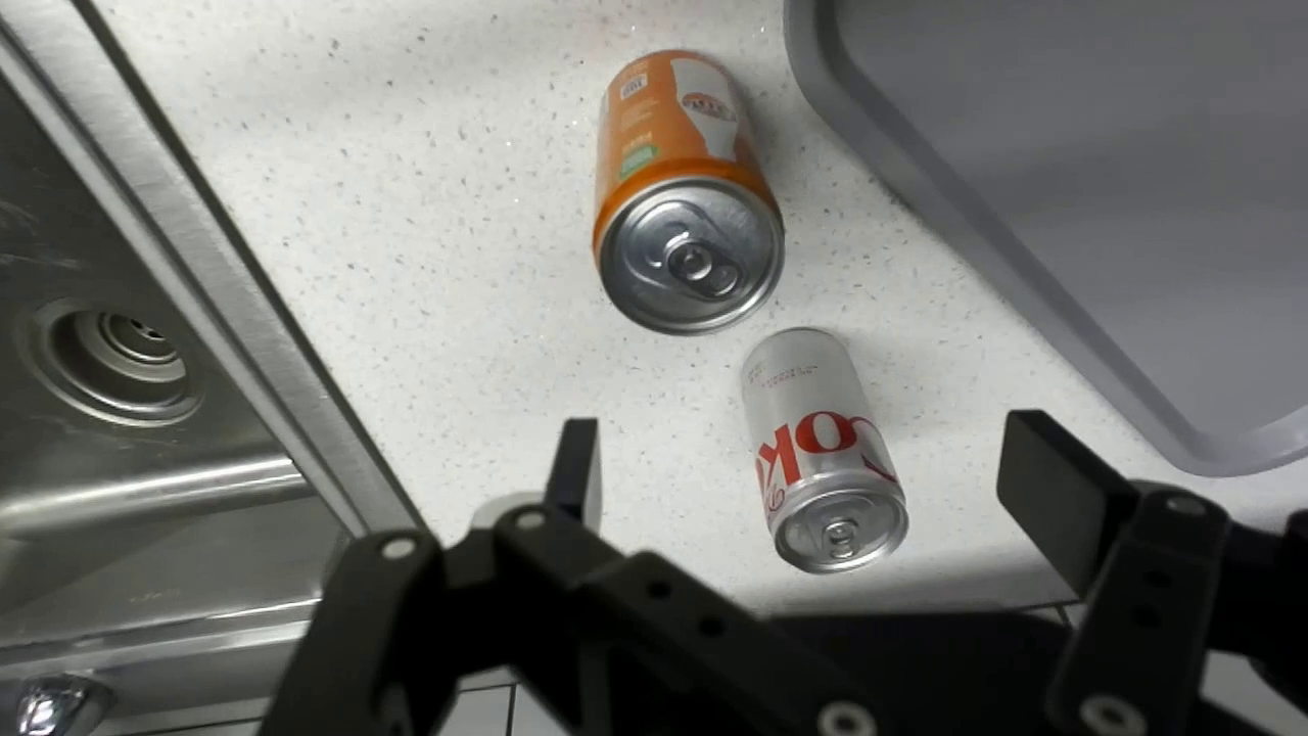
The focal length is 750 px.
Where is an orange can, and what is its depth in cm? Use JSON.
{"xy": [688, 243], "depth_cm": 21.0}
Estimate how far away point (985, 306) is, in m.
0.362
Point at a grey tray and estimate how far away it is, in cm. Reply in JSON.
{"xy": [1078, 129], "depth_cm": 30.3}
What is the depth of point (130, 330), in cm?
54.9
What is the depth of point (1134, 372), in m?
0.385
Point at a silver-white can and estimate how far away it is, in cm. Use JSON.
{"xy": [829, 481], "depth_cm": 28.9}
